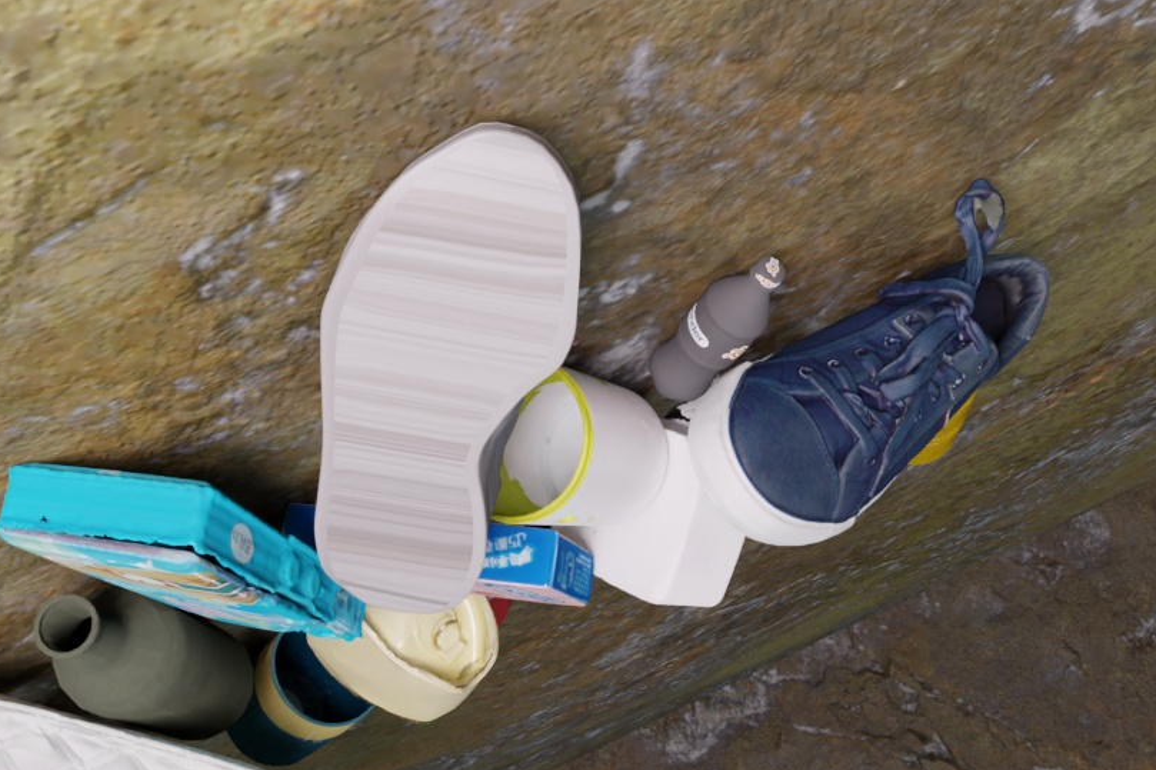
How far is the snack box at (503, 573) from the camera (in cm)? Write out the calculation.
Edges: (286, 534), (594, 563)
Physical span ~ 17.0 cm
Span in pixels = sqrt((594 - 286)**2 + (563 - 534)**2) = 309 px
Focal length ~ 1310 px
Distance from the camera = focal length * physical span / span in pixels = 1310 * 17.0 / 309 = 72.1 cm
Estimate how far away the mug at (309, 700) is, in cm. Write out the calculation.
Edges: (240, 751), (327, 670)
Physical span ~ 8.5 cm
Span in pixels = sqrt((327 - 240)**2 + (751 - 670)**2) = 119 px
Distance from the camera = focal length * physical span / span in pixels = 1310 * 8.5 / 119 = 93.6 cm
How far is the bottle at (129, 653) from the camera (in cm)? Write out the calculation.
Edges: (34, 624), (248, 704)
Physical span ~ 12.6 cm
Span in pixels = sqrt((248 - 34)**2 + (704 - 624)**2) = 228 px
Distance from the camera = focal length * physical span / span in pixels = 1310 * 12.6 / 228 = 72.4 cm
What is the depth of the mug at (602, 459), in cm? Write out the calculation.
Edges: (503, 450), (668, 450)
Physical span ~ 8.6 cm
Span in pixels = 668 - 503 = 165 px
Distance from the camera = focal length * physical span / span in pixels = 1310 * 8.6 / 165 = 68.3 cm
